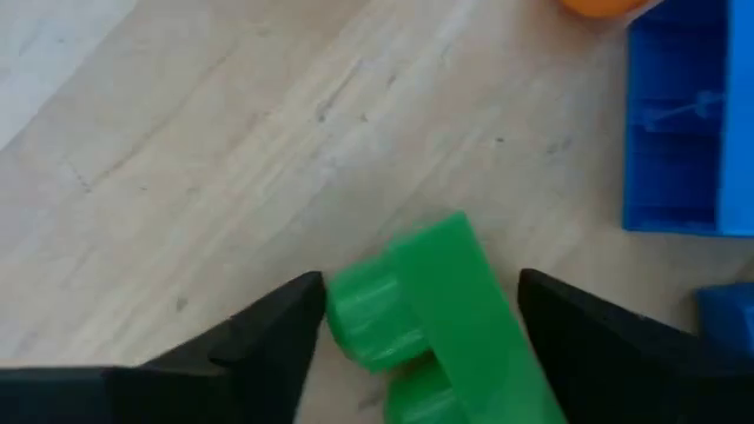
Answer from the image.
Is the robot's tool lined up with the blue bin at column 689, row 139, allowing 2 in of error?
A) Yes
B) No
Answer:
B) No
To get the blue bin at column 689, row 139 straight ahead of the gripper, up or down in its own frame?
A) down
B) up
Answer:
B) up
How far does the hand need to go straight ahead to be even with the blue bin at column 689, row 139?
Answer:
1.2 cm
